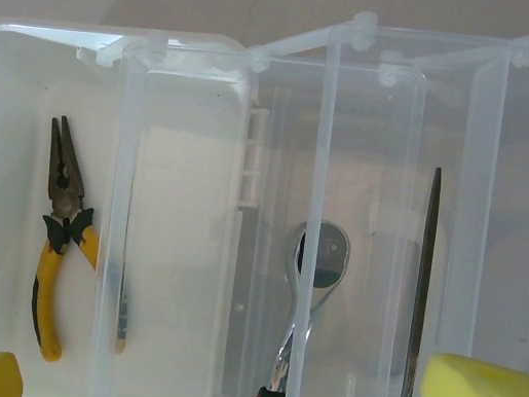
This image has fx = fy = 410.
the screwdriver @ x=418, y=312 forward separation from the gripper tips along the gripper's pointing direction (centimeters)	6
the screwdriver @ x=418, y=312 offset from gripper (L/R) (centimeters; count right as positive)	8
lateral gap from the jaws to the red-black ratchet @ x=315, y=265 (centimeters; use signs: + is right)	4
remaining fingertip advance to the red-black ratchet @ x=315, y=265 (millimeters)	75
